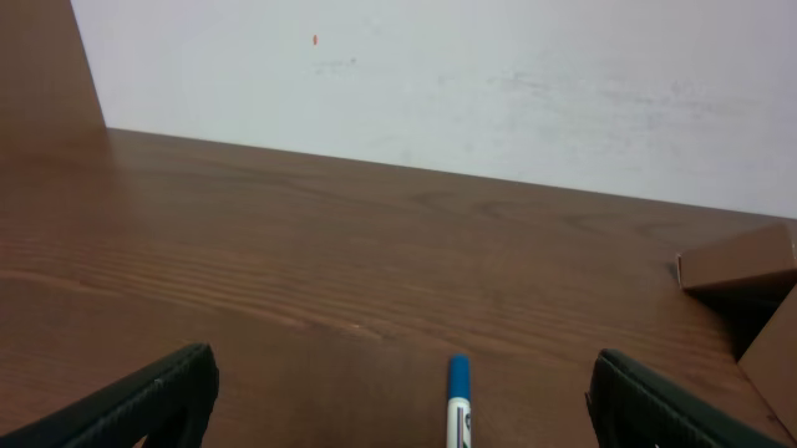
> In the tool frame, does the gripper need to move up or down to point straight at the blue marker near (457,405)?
Down
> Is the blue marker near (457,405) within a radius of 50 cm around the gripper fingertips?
Yep
